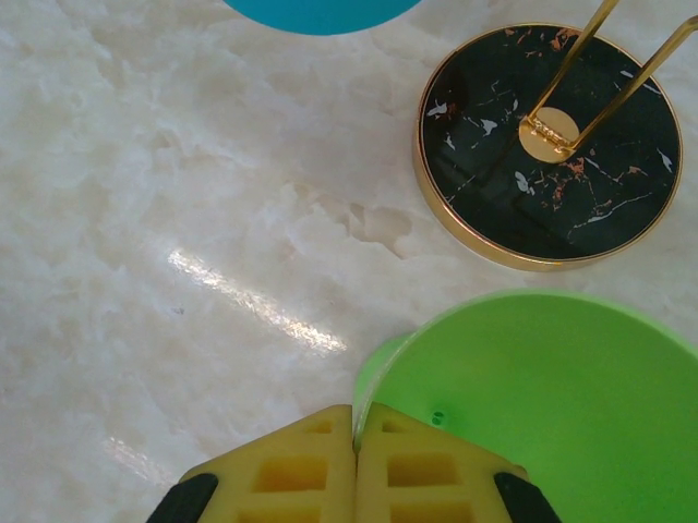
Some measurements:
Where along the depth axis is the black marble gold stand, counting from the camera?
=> 240 millimetres
